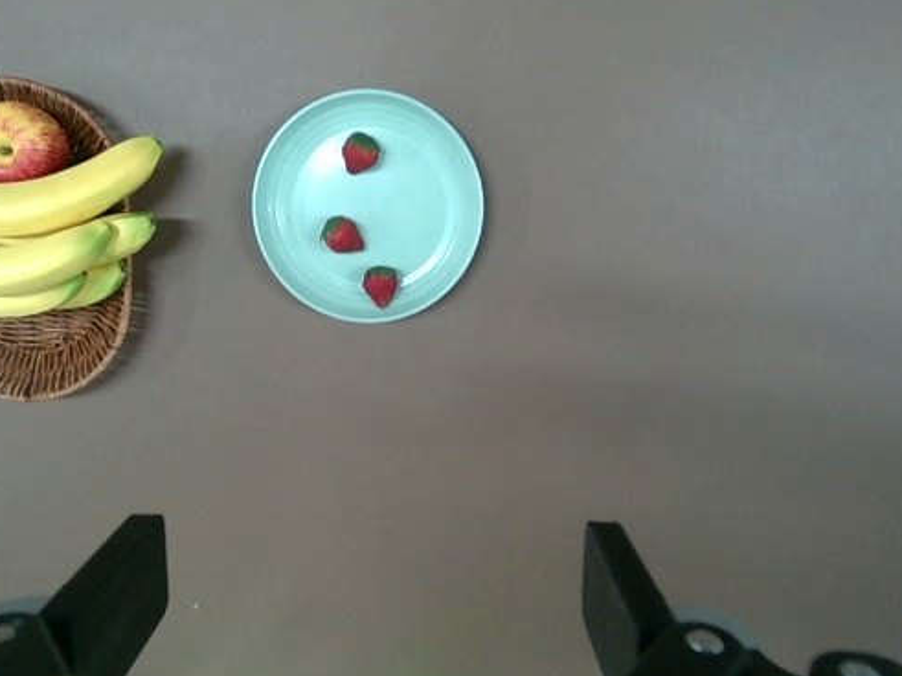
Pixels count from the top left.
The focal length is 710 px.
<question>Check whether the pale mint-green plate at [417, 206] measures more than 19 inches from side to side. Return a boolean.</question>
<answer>false</answer>
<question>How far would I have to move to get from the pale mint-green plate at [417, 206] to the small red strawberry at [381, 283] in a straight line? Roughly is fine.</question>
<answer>3 inches</answer>
